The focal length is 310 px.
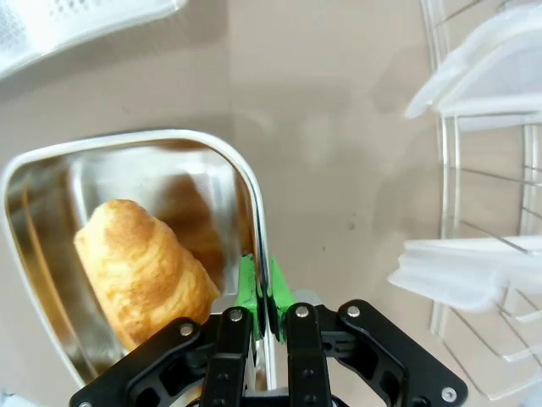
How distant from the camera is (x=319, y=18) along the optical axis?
19.2 centimetres

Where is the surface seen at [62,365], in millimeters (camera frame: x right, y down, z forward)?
(-250, 186, 266)

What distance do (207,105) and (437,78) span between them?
16.9 cm

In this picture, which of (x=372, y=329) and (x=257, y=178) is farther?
(x=257, y=178)

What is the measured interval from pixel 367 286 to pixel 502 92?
0.19 metres

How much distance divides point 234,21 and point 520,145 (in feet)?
0.81

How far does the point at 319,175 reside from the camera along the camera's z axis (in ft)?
0.69

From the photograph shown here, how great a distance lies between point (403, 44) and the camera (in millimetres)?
189

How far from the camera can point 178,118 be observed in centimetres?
21.1

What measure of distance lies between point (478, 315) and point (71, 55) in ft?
1.42

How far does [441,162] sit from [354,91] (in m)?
0.08

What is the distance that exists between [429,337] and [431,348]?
14mm

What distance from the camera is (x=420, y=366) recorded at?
7.6cm

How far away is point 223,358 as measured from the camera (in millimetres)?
84

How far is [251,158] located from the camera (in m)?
0.21

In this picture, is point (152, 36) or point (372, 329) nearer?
point (372, 329)

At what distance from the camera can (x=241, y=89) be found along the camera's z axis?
205 mm

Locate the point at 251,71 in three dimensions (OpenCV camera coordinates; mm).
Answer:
(-17, -96, 203)

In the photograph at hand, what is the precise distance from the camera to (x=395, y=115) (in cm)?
19.8

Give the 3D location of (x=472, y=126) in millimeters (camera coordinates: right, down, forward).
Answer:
(148, -61, 193)

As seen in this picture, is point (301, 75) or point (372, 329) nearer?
point (372, 329)
